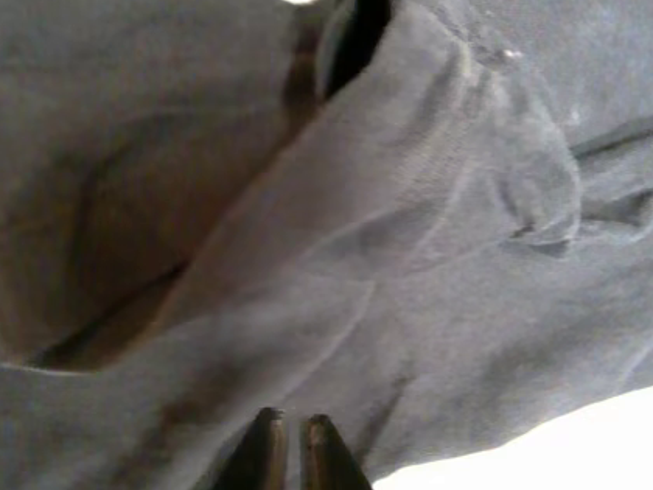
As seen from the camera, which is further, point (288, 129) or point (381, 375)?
point (381, 375)

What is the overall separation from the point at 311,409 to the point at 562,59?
11.8 centimetres

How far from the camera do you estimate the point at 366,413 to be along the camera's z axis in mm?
150

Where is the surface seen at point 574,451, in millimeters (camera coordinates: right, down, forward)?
(84, 71, 175)

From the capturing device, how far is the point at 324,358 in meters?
0.142

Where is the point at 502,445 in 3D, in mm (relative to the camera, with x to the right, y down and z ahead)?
(57, 65, 166)

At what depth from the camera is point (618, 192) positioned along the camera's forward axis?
5.87 inches

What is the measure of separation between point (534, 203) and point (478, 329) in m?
0.039

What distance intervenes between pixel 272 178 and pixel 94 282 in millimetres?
52

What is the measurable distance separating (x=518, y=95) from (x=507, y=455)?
0.374ft

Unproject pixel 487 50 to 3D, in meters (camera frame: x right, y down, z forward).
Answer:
(0.040, -0.049, 0.130)

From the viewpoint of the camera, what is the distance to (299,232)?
12.8 centimetres

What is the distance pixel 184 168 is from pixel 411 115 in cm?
5.7

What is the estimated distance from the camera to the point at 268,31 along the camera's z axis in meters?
0.119

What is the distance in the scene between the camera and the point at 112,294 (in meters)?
0.126

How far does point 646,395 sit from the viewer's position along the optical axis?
0.573 feet

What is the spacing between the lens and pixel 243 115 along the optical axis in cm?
12.2

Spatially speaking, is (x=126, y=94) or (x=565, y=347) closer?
(x=126, y=94)

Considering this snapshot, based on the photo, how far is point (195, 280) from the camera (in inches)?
5.04

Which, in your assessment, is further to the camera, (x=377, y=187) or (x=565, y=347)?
(x=565, y=347)

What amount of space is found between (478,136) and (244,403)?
9.5 cm
